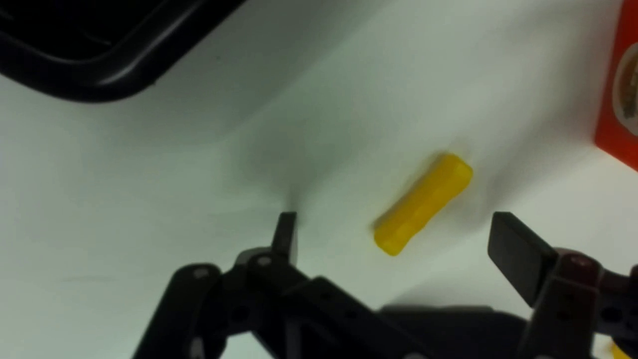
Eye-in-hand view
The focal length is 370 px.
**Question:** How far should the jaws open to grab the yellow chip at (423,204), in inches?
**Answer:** I'd put it at 0.6 in.

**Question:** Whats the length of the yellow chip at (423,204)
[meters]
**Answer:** Around 0.054 m, longest side.

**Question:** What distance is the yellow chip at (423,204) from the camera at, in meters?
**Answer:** It's roughly 0.166 m from the lens.

